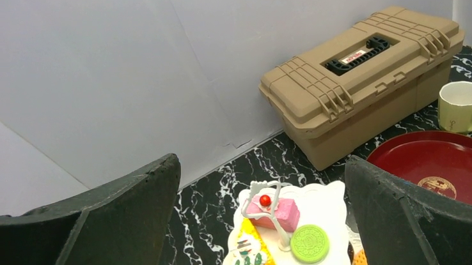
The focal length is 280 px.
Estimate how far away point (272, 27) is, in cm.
70.5
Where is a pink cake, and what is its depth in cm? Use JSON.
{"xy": [287, 212], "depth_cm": 32.3}
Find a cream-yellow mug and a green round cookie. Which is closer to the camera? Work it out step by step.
Cream-yellow mug: at (462, 94), depth ≈ 59.4 cm
Green round cookie: at (309, 242), depth ≈ 31.1 cm
Compare the depths: 31.1 < 59.4
Answer: green round cookie
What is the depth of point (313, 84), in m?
0.60
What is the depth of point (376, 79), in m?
0.58
